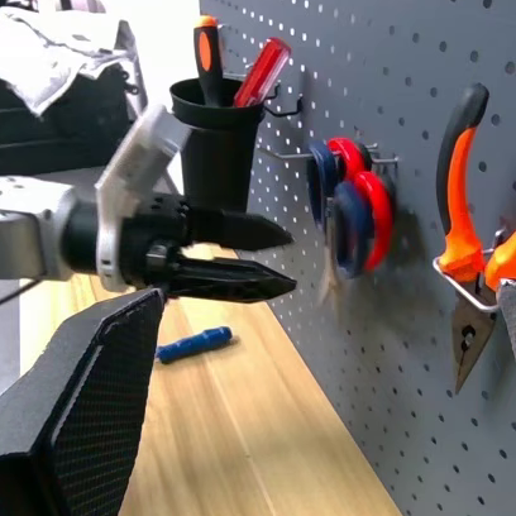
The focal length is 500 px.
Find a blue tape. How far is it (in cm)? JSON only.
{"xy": [353, 213], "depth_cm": 30.8}
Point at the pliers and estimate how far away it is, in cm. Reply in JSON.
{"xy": [463, 263], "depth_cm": 23.8}
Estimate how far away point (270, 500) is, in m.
0.411
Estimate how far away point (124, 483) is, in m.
0.081
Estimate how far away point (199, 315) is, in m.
0.605
